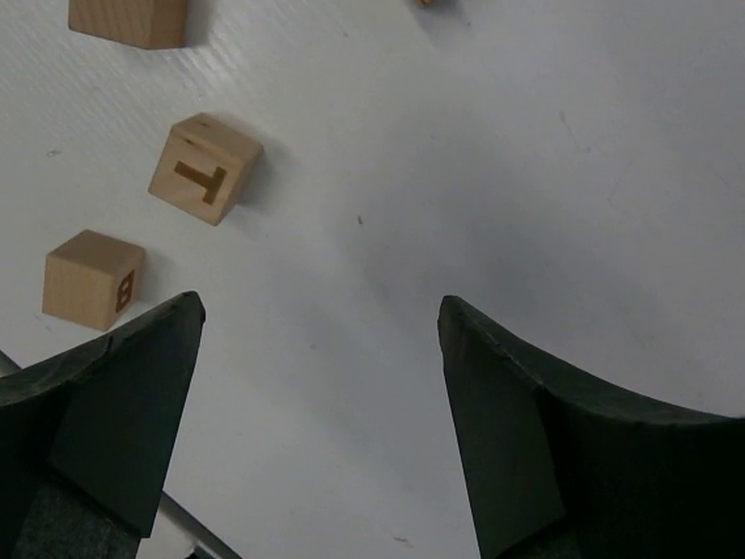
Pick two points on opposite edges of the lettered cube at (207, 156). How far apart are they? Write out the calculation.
Physical size ≈ 4.0 cm
Edges: (181, 209), (225, 122)
Apparent size = √((225 − 181)² + (209 − 122)²) = 97 px
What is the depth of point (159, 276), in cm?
24.2
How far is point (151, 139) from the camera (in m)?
0.217
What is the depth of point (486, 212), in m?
0.215
